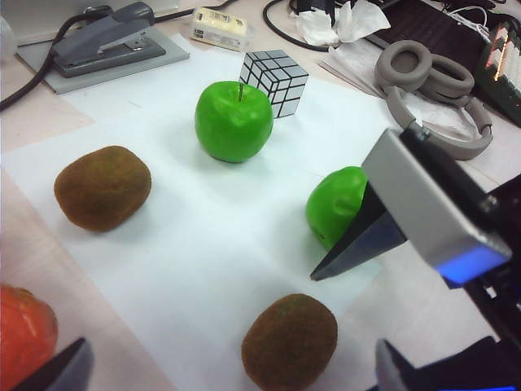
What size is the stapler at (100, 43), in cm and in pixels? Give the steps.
Real span ≈ 10.8 cm
Edge pixels: (53, 59), (146, 29)
Span in pixels = √((146 - 53)² + (59 - 29)²) = 98 px
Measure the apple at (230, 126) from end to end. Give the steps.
Real span ≈ 7.7 cm
Edge pixels: (221, 159), (244, 84)
Span in pixels = √((244 - 221)² + (159 - 84)²) = 78 px
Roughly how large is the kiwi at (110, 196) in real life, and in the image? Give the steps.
Real span ≈ 5.6 cm
Edge pixels: (83, 156), (125, 219)
Span in pixels = √((125 - 83)² + (219 - 156)²) = 76 px
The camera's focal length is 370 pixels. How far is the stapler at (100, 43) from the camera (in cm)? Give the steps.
Depth = focal length × real span / span in pixels = 370 × 10.8 / 98 = 40.8 cm
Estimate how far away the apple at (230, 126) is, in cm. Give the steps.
Depth = focal length × real span / span in pixels = 370 × 7.7 / 78 = 36.5 cm
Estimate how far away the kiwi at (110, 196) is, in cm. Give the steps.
Depth = focal length × real span / span in pixels = 370 × 5.6 / 76 = 27.3 cm
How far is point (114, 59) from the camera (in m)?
0.428
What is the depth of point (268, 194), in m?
0.379
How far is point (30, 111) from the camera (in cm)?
36.0
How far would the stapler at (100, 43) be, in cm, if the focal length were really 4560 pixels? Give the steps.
Depth = focal length × real span / span in pixels = 4560 × 10.8 / 98 = 502.5 cm
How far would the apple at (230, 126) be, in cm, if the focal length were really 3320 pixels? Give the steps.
Depth = focal length × real span / span in pixels = 3320 × 7.7 / 78 = 327.7 cm
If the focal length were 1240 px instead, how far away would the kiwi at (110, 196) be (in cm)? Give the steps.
Depth = focal length × real span / span in pixels = 1240 × 5.6 / 76 = 91.4 cm
